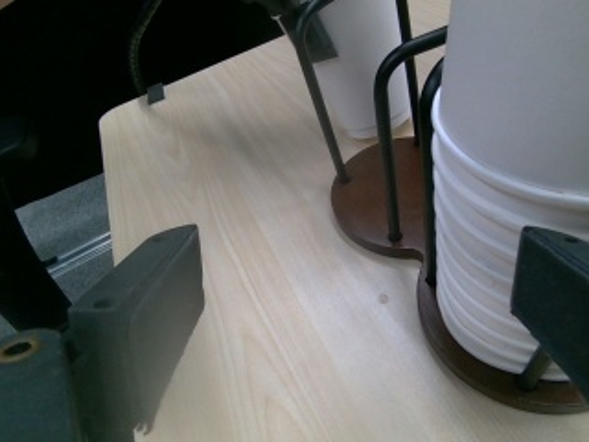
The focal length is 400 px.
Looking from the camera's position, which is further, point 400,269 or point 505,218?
point 400,269

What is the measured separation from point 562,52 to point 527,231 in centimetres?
4.2

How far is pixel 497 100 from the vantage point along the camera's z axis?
0.303 feet

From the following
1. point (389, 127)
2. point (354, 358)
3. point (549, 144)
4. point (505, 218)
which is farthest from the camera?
point (354, 358)

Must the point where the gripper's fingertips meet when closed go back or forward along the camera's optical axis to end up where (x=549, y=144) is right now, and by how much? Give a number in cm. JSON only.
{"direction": "back", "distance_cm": 2.4}

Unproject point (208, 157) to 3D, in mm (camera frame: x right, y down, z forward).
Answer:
(-78, -58, 373)

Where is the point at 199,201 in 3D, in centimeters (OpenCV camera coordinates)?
(-7.7, -1.6, 33.3)

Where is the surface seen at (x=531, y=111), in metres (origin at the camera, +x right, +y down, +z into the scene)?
(0.054, -0.025, 0.087)

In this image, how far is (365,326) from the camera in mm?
217

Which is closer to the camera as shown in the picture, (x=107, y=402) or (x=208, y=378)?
(x=107, y=402)

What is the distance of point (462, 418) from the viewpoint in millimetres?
174

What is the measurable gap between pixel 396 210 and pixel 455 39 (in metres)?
0.125

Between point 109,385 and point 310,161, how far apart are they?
0.277m

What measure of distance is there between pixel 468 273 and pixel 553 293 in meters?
0.069

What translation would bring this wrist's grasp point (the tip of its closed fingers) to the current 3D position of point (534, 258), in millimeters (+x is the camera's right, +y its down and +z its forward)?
(34, 2, -31)

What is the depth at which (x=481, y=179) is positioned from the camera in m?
0.107

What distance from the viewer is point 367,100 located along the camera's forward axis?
29.3cm

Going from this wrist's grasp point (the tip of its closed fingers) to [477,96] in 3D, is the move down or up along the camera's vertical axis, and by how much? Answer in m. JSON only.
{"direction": "up", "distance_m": 0.038}

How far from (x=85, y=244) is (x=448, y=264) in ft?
4.707

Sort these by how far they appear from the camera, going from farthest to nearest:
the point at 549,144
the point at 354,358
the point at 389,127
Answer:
the point at 354,358 → the point at 389,127 → the point at 549,144

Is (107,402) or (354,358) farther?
(354,358)

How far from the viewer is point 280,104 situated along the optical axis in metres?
0.405

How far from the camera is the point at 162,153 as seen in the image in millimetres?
400

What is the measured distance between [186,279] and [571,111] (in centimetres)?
9.1

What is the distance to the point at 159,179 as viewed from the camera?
1.218 ft

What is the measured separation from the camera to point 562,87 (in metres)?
0.080

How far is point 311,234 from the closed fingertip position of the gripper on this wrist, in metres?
0.162
